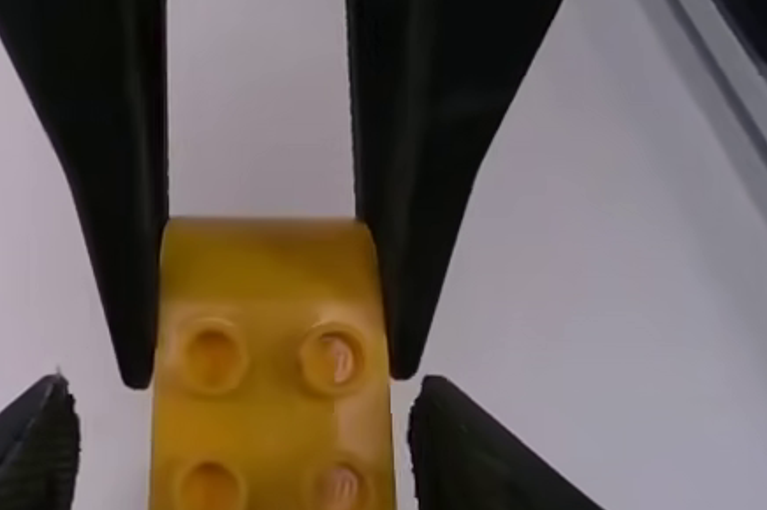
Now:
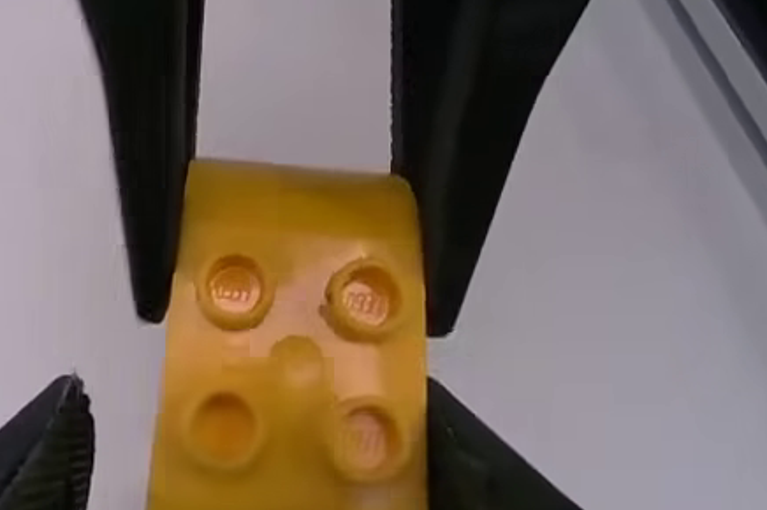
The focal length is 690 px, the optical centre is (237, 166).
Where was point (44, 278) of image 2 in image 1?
[33, 273]
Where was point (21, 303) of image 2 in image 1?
[13, 298]
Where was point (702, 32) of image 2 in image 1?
out of view
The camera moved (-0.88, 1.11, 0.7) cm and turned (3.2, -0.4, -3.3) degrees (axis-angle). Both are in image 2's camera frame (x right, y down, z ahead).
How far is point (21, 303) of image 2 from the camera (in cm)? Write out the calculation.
Match in image 1: (13, 298)
Lens distortion: small
Without the rotation = (13, 298) rotated by (-3.2, 0.4, 3.3) degrees = (7, 325)
Shift in y = 325 − 303 = 22 px
Pixels from centre = 325 − 166 = 159 px
Depth = (focal length × move down − pixels from centre × move ahead) / shift = (690 × 1.11 − 159 × 0.7) / 22 = (765.9 − 111.3) / 22 = 654.6 / 22 = 29.8 cm
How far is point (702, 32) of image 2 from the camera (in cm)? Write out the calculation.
Match in image 1: out of view, so can't triangulate
Estimated depth ≈ 34.0 cm
